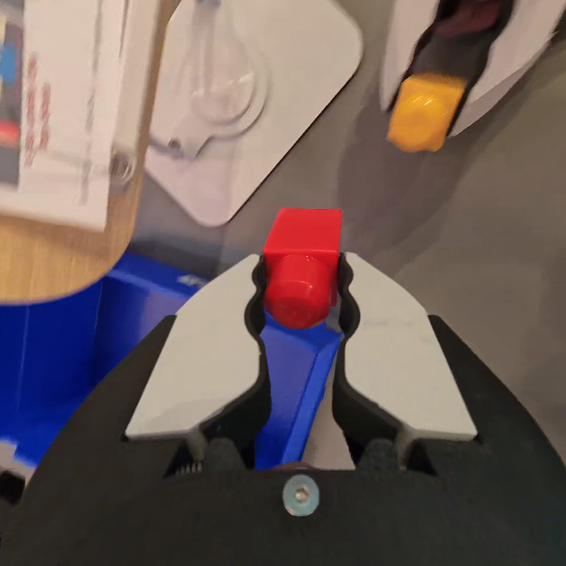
Please report the distance between the lens and the blue bin at (59, 352). Measure in millimeters. Just the number. 352
Pick the nearer of the yellow block at (423, 113) and the point at (271, 383). yellow block at (423, 113)
Compare the depth of the red block at (303, 234) and the point at (415, 156); which is closer to the camera? red block at (303, 234)
